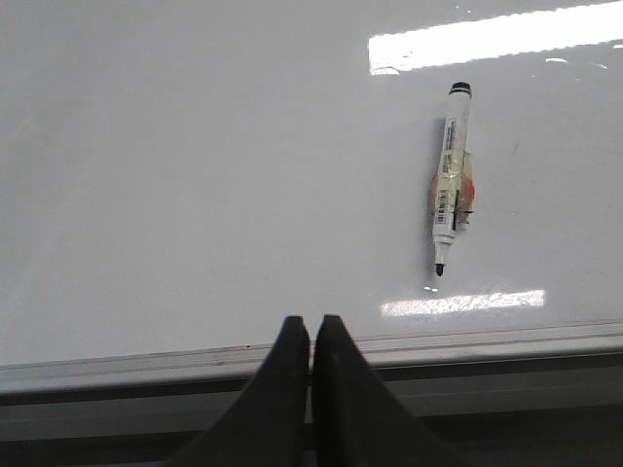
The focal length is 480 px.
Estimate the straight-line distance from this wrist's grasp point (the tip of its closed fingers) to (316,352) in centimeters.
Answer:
1.8

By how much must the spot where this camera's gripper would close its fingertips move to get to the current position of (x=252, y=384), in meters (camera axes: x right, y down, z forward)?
(-0.010, -0.004, -0.034)

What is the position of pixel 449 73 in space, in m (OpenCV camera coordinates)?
(0.107, -0.109, 0.375)

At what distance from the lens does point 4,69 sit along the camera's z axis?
0.409 m

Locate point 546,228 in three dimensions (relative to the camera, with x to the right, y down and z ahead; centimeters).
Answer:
(16.3, 1.0, 33.6)

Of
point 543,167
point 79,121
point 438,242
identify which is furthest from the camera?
point 79,121

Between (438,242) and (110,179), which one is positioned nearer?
(438,242)

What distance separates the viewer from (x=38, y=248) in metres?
0.359

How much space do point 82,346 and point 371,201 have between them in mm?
227

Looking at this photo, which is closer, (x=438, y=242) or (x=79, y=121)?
(x=438, y=242)

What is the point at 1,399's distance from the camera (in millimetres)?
330

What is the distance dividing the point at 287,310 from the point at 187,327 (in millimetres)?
71

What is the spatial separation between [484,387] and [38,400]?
0.996 feet

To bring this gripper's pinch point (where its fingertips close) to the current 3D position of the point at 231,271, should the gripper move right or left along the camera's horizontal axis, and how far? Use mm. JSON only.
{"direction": "left", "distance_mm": 57}

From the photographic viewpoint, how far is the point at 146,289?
13.54 inches

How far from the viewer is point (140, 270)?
0.348m

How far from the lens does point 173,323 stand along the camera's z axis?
1.102 feet

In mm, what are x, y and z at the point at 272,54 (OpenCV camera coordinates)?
(-33, -130, 393)

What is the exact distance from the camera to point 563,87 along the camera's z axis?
14.30 inches

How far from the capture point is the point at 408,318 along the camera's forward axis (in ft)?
1.071

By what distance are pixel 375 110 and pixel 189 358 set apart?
0.226m

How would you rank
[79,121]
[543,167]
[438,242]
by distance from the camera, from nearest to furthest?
[438,242] < [543,167] < [79,121]

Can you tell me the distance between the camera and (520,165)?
34.9 cm

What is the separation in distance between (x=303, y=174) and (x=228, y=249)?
78mm

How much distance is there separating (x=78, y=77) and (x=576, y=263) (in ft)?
1.335

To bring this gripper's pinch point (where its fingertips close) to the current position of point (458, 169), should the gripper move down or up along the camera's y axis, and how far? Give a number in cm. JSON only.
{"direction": "up", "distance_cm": 6.4}

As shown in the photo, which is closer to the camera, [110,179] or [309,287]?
[309,287]
